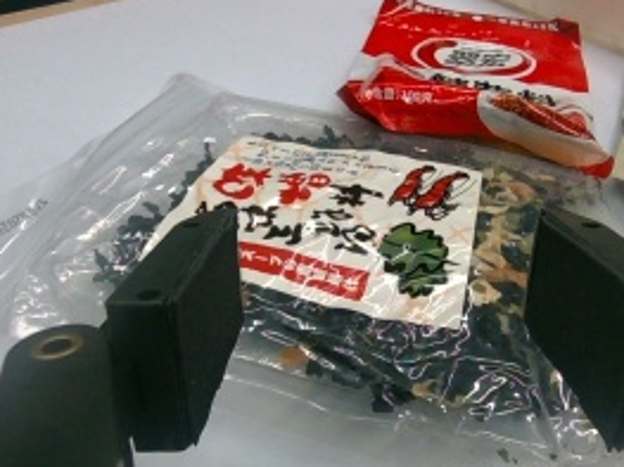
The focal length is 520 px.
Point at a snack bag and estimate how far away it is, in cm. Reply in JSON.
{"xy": [456, 93], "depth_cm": 26.4}
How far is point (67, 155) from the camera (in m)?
0.264
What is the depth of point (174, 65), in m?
0.339
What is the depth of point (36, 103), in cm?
29.6
